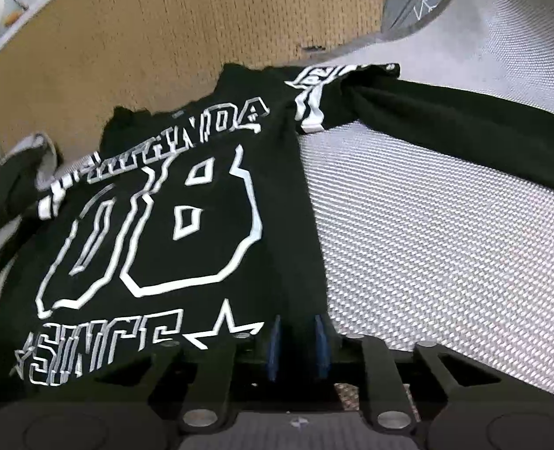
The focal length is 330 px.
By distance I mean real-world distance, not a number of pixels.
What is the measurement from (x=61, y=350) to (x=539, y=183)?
392mm

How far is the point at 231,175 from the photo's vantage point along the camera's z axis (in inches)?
11.99

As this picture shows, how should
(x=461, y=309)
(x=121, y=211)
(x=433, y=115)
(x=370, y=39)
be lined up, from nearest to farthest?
(x=461, y=309), (x=433, y=115), (x=121, y=211), (x=370, y=39)

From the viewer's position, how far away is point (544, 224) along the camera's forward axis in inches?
5.71

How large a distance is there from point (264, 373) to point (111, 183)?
436mm

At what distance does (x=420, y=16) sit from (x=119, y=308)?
60.5 centimetres

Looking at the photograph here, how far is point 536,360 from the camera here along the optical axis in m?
0.105

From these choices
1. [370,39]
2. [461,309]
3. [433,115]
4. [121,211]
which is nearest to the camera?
[461,309]

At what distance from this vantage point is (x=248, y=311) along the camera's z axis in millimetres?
191

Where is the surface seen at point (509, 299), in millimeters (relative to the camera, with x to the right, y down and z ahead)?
(116, 36, 132)

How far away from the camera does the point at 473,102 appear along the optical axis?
22.8 centimetres

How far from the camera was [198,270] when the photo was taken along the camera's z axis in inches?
9.07

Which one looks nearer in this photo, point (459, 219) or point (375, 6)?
point (459, 219)

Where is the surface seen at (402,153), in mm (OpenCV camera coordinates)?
(99, -58, 246)

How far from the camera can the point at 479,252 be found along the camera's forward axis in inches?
6.20

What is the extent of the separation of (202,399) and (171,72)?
626 millimetres

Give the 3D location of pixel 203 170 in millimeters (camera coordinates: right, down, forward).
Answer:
(-77, -57, 337)

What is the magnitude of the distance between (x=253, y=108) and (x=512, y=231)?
352mm

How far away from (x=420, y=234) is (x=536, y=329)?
9.0cm

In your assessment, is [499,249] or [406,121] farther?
[406,121]

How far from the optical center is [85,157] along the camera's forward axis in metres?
0.642

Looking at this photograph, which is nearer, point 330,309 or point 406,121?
point 330,309

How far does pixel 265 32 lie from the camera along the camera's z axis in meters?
0.513
